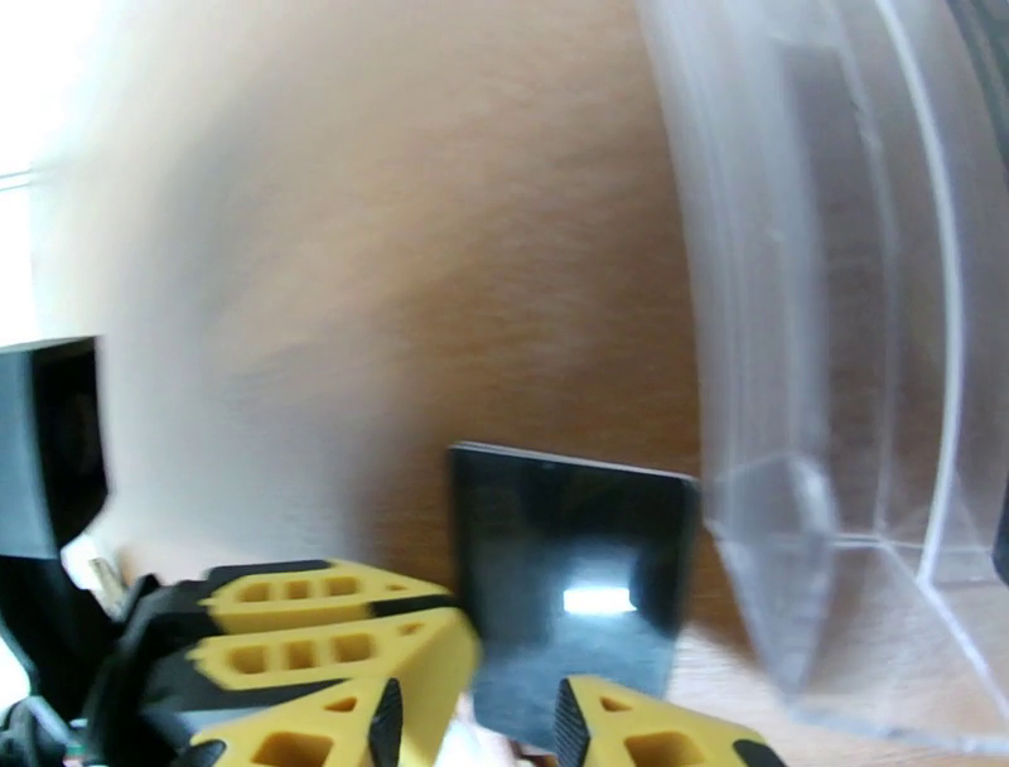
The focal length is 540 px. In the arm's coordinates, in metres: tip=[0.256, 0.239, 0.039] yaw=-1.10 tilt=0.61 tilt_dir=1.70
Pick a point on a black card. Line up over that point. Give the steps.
Black card: pixel (573, 549)
Spot straight below the gripper: (566, 617)
Gap right in the picture ≈ 0.000 m
Gap up in the picture ≈ 0.018 m
Picture right, in the arm's axes = (cos(yaw), sin(yaw)) = (cos(-1.10), sin(-1.10)) = (0.454, -0.891)
Picture up, in the arm's axes = (-sin(yaw), cos(yaw)) = (0.891, 0.454)
Move = gap right * picture right + gap up * picture up = 0.000 * (0.454, -0.891) + 0.018 * (0.891, 0.454) = (0.016, 0.008) m
Goal = tip + move = (0.256, 0.239) + (0.016, 0.008) = (0.272, 0.247) m
Length of the move = sqrt(0.016^2 + 0.008^2) = 0.018 m
Already lined up (within 0.02 m)? 0.018 < 0.02, so yes
